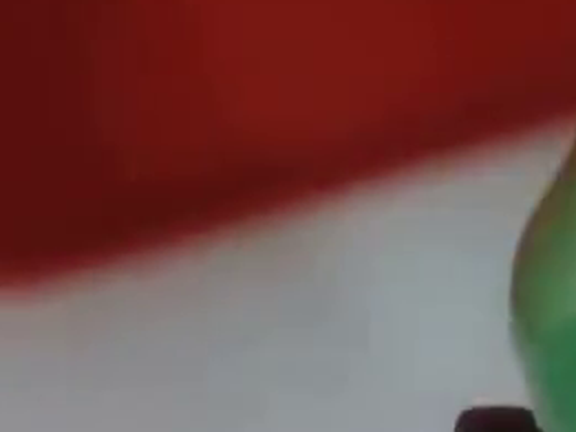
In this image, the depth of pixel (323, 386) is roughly 26.5 centimeters.
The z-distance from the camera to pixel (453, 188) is 26.3 centimeters.
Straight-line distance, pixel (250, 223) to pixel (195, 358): 2.8 centimeters.
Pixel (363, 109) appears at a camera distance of 26.0 centimeters.
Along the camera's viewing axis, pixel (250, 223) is 26.5 centimeters out.
